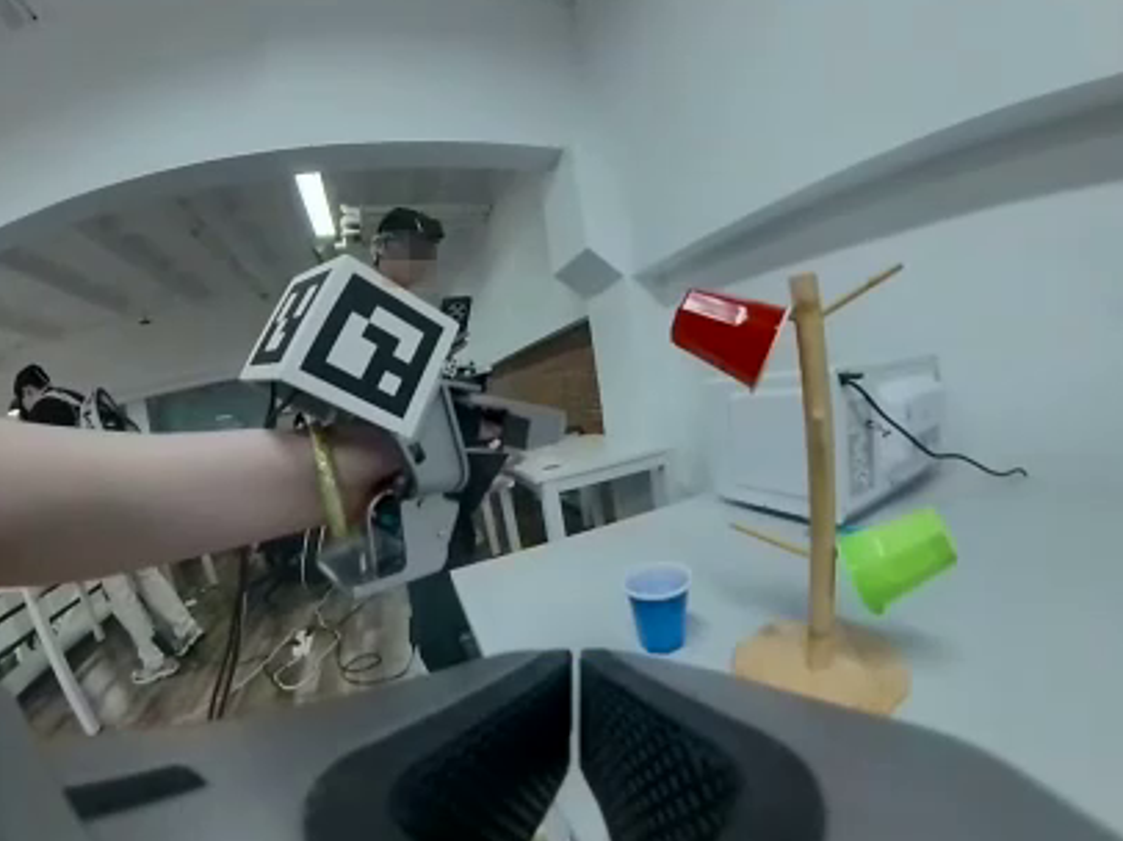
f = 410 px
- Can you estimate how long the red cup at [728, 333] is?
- I'd guess 2.8in.
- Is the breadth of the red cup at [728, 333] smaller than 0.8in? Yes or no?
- no
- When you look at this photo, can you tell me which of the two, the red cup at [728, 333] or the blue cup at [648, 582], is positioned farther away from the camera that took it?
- The blue cup is the farther one.
